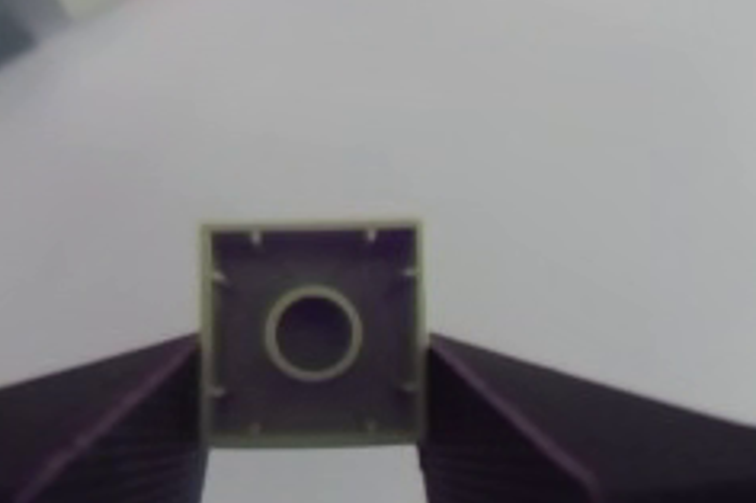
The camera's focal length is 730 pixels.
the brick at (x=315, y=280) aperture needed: 3 cm
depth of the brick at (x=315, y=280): 10 cm
